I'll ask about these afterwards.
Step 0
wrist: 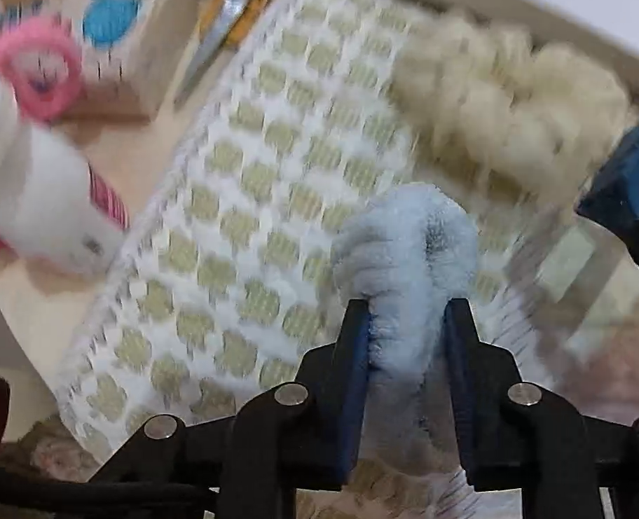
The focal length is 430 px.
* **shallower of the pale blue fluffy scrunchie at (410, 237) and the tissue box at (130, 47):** The pale blue fluffy scrunchie
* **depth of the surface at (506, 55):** 7.5 inches
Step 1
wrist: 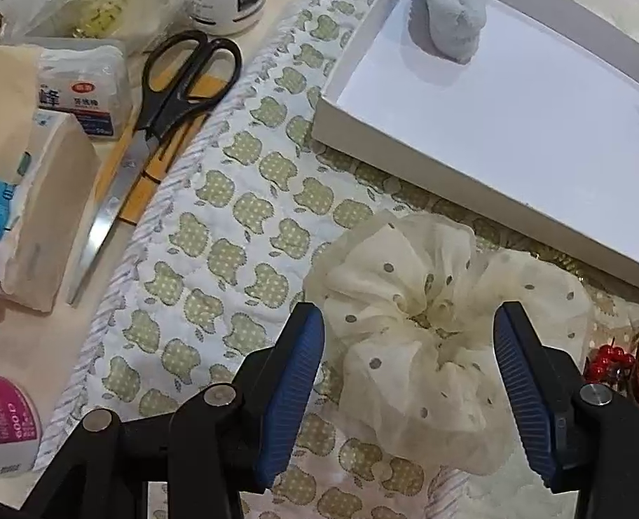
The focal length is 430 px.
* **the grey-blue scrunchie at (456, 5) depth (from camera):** 8.3 inches
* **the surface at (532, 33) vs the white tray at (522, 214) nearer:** The white tray at (522, 214)
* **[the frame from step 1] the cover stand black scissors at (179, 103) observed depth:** 8.5 inches
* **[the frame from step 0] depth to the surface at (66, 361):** 6.9 inches
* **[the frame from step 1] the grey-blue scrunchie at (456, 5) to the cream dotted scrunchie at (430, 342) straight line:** 7.4 inches
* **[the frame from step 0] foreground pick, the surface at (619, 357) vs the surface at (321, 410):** The surface at (321, 410)
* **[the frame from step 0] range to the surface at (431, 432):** 4.3 inches
